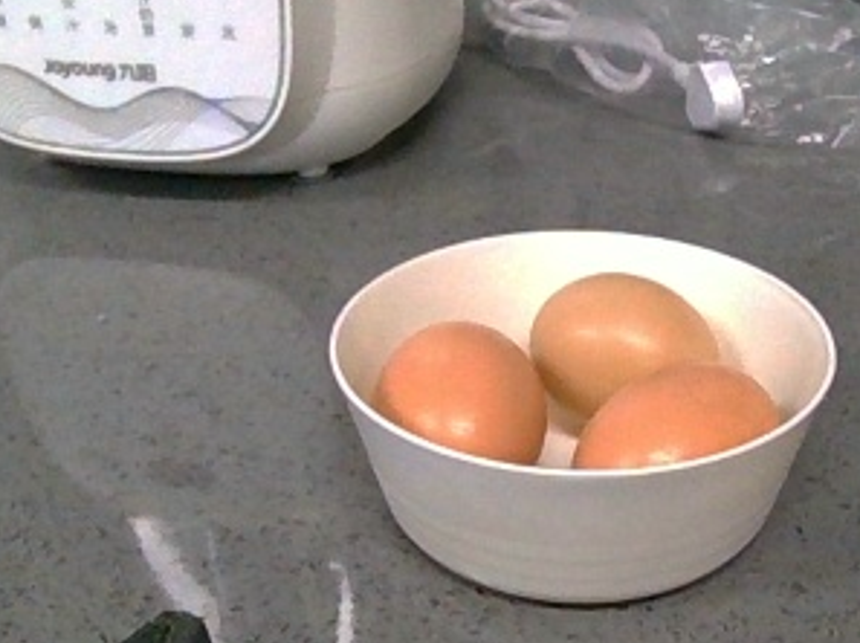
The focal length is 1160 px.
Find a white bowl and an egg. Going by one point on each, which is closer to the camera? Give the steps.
White bowl: at (551, 534), depth ≈ 23.8 cm
Egg: at (461, 383), depth ≈ 26.8 cm
Compare the depths: 23.8 < 26.8
Closer: white bowl
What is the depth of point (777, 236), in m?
0.449
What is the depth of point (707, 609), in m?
0.261
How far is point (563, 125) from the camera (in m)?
0.558
